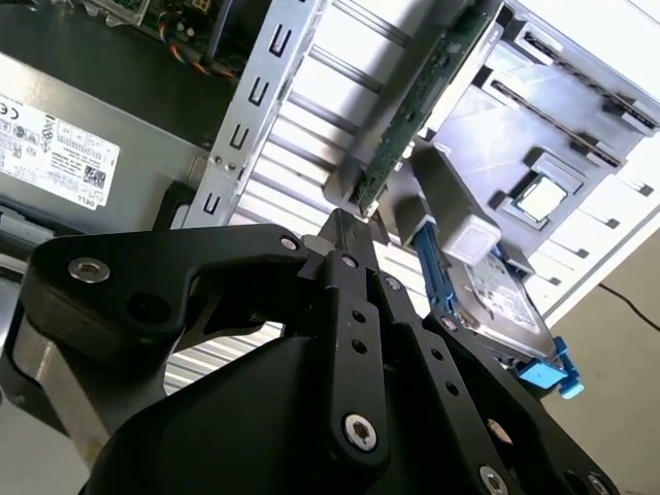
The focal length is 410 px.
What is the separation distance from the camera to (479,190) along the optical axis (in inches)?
14.63

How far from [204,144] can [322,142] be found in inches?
6.62

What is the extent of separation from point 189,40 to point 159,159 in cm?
14.8

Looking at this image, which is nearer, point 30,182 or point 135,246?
point 135,246

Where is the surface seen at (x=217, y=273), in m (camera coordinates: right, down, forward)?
(-0.025, 0.006, 0.091)

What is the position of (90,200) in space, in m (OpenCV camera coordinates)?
(-0.128, -0.025, 0.217)

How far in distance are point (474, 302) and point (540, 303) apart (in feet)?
0.68

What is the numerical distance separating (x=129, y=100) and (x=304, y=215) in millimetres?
211

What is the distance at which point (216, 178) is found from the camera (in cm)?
19.3

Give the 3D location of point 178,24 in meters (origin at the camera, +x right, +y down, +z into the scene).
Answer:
(-0.108, -0.160, 0.290)

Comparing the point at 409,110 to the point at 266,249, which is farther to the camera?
the point at 409,110

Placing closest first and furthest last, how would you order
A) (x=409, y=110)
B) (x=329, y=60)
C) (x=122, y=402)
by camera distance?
(x=122, y=402) → (x=409, y=110) → (x=329, y=60)

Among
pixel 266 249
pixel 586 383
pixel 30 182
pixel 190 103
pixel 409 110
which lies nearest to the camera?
pixel 266 249

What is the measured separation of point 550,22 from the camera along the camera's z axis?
304 mm

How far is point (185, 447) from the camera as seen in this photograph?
0.180ft

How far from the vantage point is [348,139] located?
0.36 meters

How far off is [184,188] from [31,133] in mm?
77

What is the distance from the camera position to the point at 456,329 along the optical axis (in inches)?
4.55

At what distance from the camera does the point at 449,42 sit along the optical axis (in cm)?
27.9

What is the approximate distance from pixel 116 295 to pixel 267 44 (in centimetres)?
13.1

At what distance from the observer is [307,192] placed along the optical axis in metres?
0.38

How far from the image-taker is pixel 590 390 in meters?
1.74

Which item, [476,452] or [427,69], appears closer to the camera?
[476,452]
